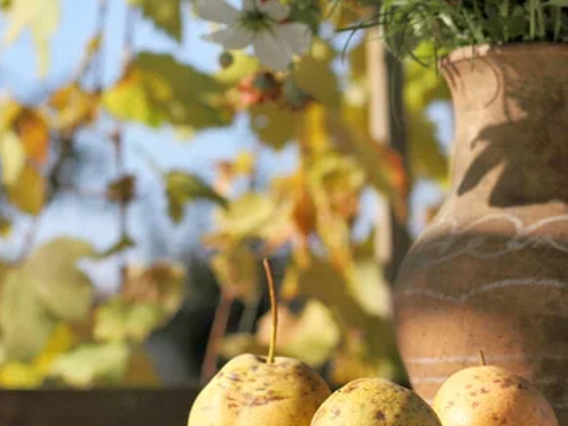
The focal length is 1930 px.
How far does the camera sit from the pear stem seen at (273, 309)? -> 84.4 cm.
The yellow pear seen at (257, 420) or the green leaf seen at (166, 93): which one is nearer the camera? -> The yellow pear.
What's the range from the camera to the surface at (172, 18)? -> 150.1 cm.
which one closer to camera, the surface at (519, 13) or the surface at (294, 394)? -> The surface at (294, 394).
How far back from the lens is the surface at (329, 210)? -> 188.5 cm.
Give me the direct distance from the surface at (519, 13) to the green leaf seen at (166, 93). -> 62.0 cm.
Using depth, how far is the yellow pear seen at (257, 420) from the pear stem seen at (273, 309)? -> 5.2 cm.
I'd like to know the distance between the surface at (172, 18) and the surface at (294, 394). -> 70.6 cm.
